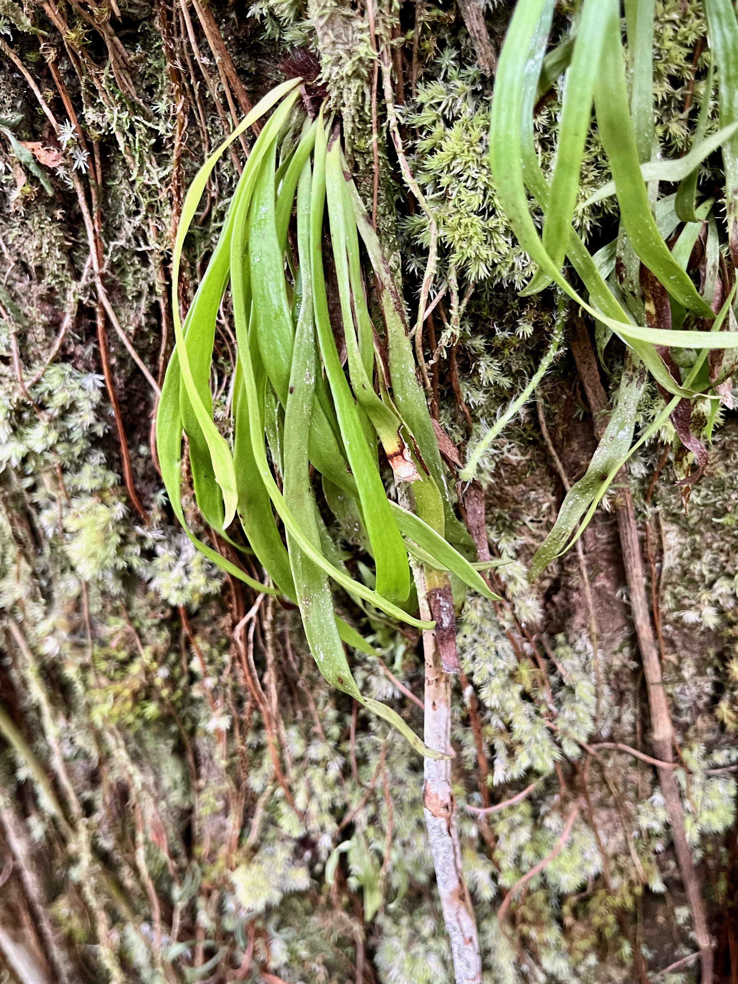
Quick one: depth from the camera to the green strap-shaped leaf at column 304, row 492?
17.5 centimeters
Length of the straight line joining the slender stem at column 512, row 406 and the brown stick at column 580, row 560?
7.9 centimeters
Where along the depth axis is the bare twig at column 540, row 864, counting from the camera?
24.1 centimeters
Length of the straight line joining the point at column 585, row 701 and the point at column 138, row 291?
24.1 centimeters
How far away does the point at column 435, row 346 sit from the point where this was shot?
19.8 centimeters
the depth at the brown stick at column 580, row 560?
23.0 centimeters
